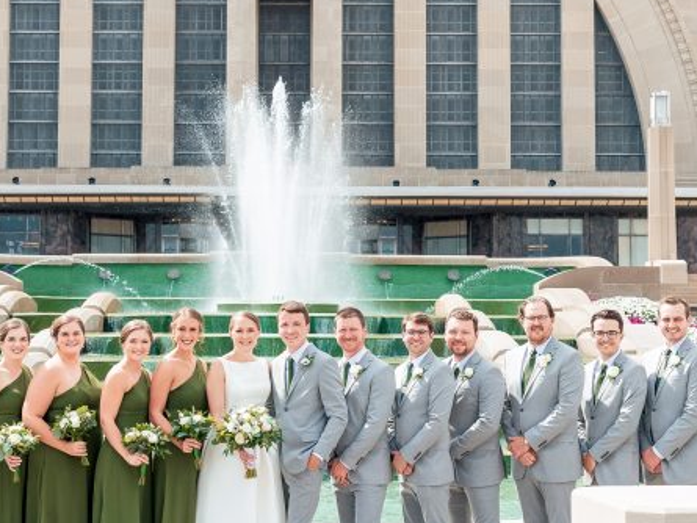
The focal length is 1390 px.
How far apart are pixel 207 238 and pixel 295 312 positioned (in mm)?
31101

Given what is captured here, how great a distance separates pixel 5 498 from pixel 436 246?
31.7 m

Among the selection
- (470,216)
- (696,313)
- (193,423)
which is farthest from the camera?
(470,216)

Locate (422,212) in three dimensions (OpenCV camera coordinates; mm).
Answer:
(2042, -1382, 38820)

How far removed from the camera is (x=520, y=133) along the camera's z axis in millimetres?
41055

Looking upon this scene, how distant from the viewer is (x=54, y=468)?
7871 millimetres

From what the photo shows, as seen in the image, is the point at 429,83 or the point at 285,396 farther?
the point at 429,83

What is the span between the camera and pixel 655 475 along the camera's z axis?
27.7ft

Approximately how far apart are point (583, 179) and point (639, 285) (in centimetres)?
1188

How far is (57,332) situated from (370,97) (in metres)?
33.5

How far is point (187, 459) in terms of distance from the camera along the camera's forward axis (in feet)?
26.0

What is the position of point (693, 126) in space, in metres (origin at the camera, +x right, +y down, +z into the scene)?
(9.97, -3.94, 40.65)

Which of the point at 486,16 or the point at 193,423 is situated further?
the point at 486,16

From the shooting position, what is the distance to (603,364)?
8.51 m

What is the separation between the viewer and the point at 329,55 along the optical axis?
39.6 metres

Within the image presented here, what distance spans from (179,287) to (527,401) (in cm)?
2009

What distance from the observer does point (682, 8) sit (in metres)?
40.7

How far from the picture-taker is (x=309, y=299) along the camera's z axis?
26260 millimetres

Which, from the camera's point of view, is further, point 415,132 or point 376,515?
point 415,132

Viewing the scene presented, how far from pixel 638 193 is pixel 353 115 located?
855cm

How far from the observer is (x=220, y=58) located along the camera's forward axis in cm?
4036

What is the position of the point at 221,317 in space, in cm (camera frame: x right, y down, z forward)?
(-177, 77, 1934)

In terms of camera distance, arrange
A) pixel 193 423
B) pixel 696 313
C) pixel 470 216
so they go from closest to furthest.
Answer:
pixel 193 423 → pixel 696 313 → pixel 470 216
